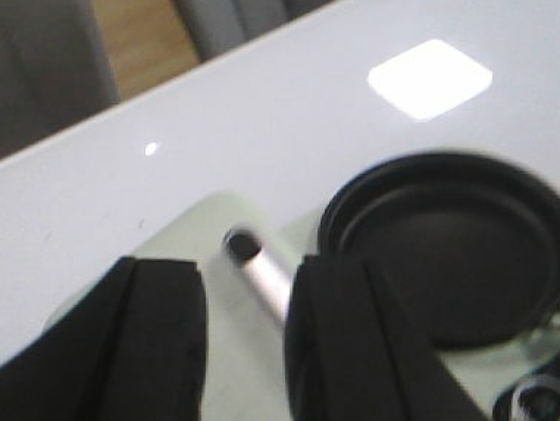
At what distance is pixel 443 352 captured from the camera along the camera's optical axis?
0.441m

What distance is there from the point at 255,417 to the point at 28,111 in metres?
0.922

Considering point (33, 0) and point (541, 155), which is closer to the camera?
point (541, 155)

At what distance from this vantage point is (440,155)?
0.530 metres

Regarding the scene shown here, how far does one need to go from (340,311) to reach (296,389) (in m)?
0.012

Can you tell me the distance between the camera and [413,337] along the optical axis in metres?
0.097

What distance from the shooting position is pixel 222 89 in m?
0.769

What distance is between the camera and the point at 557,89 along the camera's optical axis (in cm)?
67.2

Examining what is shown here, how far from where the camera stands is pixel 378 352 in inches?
3.67

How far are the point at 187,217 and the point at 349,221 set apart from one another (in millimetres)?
124

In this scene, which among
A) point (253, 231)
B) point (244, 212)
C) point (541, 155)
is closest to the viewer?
point (253, 231)

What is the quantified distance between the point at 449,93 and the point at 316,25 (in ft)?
0.663

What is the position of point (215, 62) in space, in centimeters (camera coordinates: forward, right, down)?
(80.7, -7.3, -16.8)

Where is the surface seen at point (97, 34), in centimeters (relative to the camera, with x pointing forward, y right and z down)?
(106.9, -27.7, -26.6)

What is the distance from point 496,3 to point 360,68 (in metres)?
0.175

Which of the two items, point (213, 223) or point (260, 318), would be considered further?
point (213, 223)

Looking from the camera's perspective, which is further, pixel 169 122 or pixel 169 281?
pixel 169 122

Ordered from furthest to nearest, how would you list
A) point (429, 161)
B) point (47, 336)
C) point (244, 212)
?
point (429, 161) → point (244, 212) → point (47, 336)

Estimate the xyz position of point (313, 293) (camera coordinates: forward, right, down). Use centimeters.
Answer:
(10.6, 0.5, 1.2)

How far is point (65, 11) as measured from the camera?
103.0 cm

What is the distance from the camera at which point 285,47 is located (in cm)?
80.3

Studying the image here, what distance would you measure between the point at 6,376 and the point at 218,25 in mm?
1150

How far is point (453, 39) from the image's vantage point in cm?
75.6
